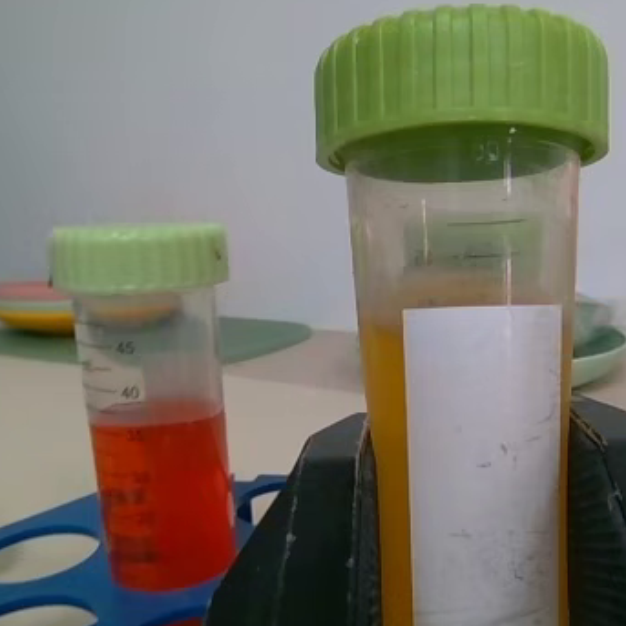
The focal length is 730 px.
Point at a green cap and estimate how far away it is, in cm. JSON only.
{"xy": [449, 64], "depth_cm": 7.2}
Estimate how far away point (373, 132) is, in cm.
7.6
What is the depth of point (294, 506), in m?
0.074
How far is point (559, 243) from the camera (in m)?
0.082
